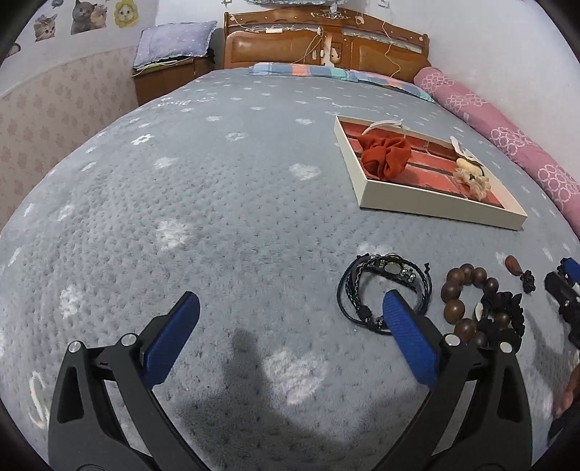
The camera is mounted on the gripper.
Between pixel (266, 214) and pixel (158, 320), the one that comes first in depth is pixel (158, 320).
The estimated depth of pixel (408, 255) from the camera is 19 cm.
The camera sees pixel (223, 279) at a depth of 16 cm.
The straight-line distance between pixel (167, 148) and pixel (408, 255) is 38 cm.
